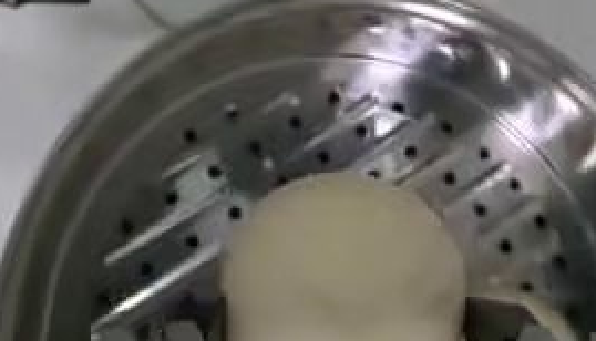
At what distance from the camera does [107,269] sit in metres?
0.334

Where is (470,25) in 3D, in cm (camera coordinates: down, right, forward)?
(-6.5, 7.7, 32.1)

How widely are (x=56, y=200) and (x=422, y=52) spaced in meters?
0.175

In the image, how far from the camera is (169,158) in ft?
1.142

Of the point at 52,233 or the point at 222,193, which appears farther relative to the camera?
the point at 222,193

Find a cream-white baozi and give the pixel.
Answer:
(337, 273)

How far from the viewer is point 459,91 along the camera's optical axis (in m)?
0.344

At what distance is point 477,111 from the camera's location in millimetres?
344

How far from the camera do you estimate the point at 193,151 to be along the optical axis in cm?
35.1

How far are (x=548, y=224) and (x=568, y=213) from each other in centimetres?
1.1

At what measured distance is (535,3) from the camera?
571 millimetres

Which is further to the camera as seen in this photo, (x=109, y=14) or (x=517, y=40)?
(x=109, y=14)

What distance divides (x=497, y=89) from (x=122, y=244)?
0.188 m

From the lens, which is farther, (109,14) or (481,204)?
(109,14)

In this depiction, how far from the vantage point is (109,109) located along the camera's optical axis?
306mm

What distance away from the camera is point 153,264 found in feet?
1.117

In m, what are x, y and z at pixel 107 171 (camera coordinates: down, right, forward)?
(0.000, -0.085, 0.327)

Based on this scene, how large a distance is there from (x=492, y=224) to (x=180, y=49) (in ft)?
0.550
